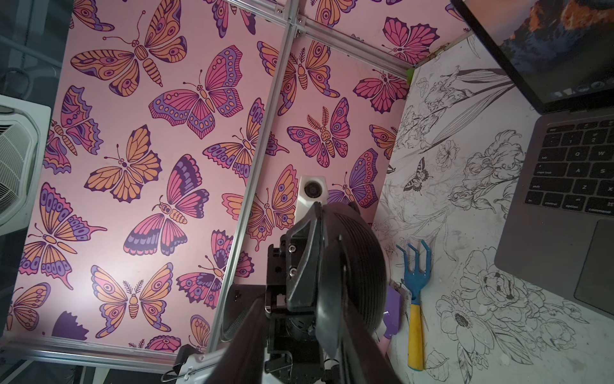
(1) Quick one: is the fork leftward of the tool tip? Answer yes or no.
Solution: No.
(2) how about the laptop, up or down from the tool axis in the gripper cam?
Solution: Up.
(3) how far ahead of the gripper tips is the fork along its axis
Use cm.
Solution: 26.4cm.
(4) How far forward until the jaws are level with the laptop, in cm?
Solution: 21.8cm.
